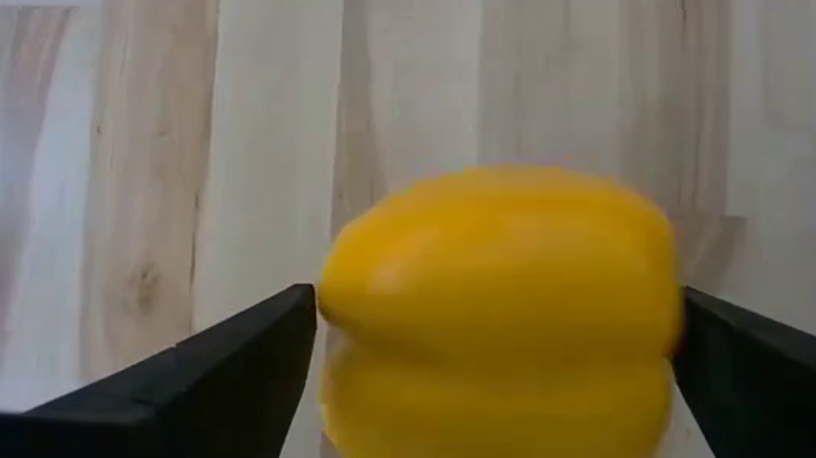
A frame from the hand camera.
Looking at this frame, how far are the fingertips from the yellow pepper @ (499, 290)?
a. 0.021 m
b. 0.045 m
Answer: a
